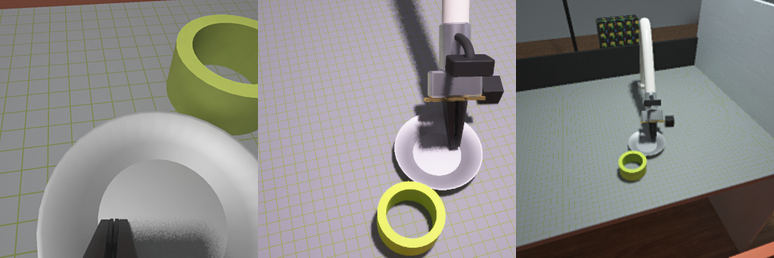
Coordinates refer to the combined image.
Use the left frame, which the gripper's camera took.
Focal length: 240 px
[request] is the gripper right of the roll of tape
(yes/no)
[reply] no
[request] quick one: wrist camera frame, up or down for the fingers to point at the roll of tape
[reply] up
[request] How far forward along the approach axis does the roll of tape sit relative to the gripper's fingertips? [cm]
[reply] 11.8 cm
